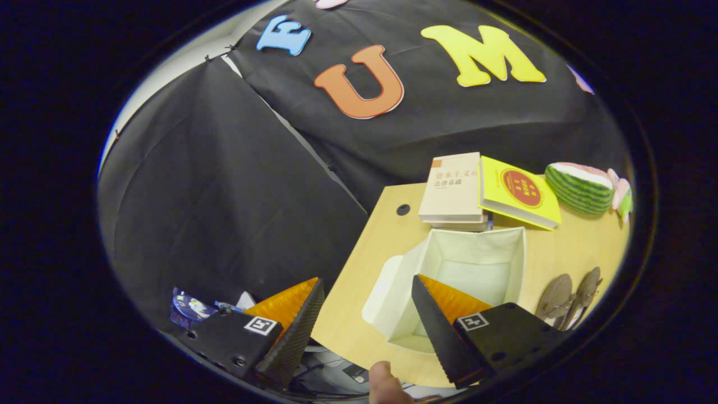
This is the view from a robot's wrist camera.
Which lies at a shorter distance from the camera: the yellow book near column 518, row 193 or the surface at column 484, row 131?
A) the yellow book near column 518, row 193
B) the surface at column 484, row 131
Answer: A) the yellow book near column 518, row 193
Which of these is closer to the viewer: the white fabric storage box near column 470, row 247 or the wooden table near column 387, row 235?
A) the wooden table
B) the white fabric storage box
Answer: B) the white fabric storage box
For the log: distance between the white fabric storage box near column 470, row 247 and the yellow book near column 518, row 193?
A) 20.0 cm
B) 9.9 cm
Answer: A) 20.0 cm
